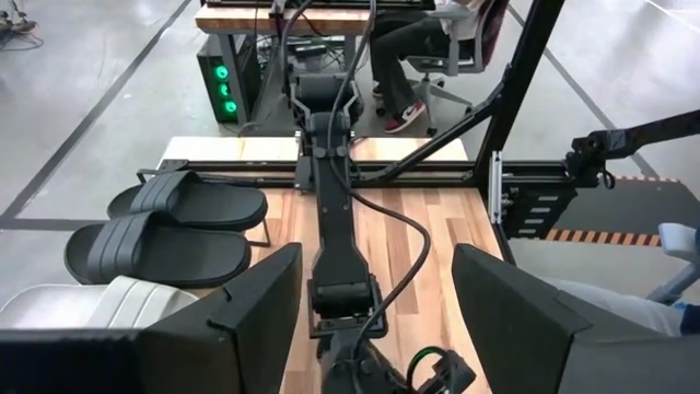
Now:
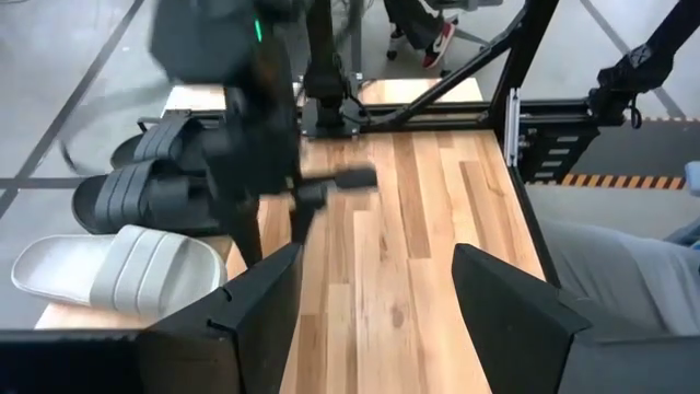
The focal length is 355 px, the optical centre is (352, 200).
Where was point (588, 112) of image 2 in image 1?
[566, 174]
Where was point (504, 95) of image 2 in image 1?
[487, 157]
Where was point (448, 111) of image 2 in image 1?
[435, 169]
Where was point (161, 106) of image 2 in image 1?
[158, 155]
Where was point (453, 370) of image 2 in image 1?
out of view
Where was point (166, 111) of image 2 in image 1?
[164, 160]
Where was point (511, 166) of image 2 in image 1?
[495, 224]
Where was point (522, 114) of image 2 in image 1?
[504, 174]
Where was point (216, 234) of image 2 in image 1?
[206, 287]
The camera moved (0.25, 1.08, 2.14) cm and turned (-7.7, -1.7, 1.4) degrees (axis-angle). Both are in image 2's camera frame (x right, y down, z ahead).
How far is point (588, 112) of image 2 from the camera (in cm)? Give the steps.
Match in image 1: (566, 174)
Lens distortion: small
With the camera's turn undone = (566, 174) rotated by (7.7, 1.7, -1.4) degrees = (584, 119)
Disparity in y = 119 - 112 = 7 px, too small to triangulate
Depth ≈ 77.9 cm
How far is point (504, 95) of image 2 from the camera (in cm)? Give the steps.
Match in image 1: (487, 157)
Lens distortion: small
With the camera's turn undone = (487, 157) rotated by (7.7, 1.7, -1.4) degrees = (501, 103)
Disparity in y = 103 - 95 = 8 px, too small to triangulate
Depth ≈ 70.3 cm
